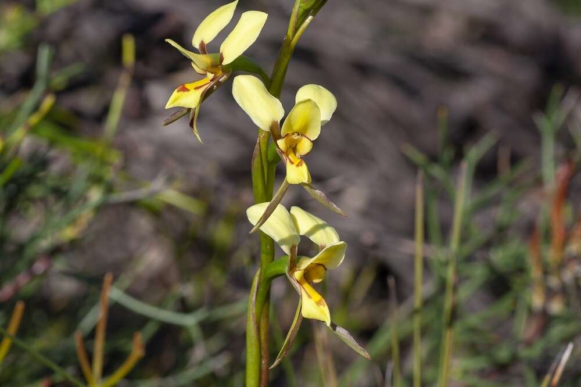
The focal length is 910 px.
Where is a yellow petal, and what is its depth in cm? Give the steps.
Pixel: (257, 101)
Edge pixels: (236, 76), (276, 123)
Size in the image = √((276 − 236)² + (123 − 76)²) = 62 px
Real size ≈ 1.2 cm
Distance = focal length × real size ÷ size in the image = 910 × 1.2 ÷ 62 = 17.6 cm
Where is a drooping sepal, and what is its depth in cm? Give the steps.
Pixel: (289, 336)
Edge pixels: (271, 369), (299, 293)
Size in the image = √((299 − 271)² + (369 − 293)²) = 81 px
Real size ≈ 1.7 cm
Distance = focal length × real size ÷ size in the image = 910 × 1.7 ÷ 81 = 19.1 cm
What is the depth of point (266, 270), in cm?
19.4
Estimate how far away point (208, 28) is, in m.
0.197
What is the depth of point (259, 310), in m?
0.196
